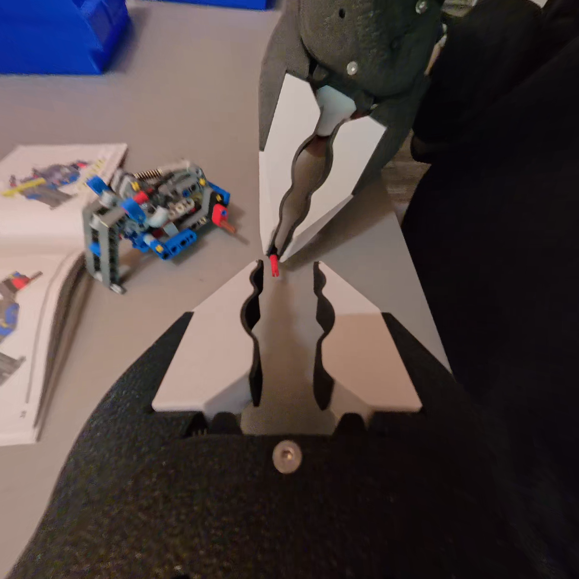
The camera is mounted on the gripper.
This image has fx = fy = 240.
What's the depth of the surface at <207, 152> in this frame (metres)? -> Approx. 0.256 m.
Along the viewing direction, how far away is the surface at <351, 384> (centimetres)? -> Approx. 6.9 cm.
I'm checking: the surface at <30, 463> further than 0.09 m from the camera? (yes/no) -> Yes.
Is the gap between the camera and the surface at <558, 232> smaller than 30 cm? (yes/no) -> Yes.
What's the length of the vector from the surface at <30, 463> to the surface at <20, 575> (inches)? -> Approx. 6.0 in.
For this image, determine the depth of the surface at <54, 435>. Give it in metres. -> Approx. 0.143 m.
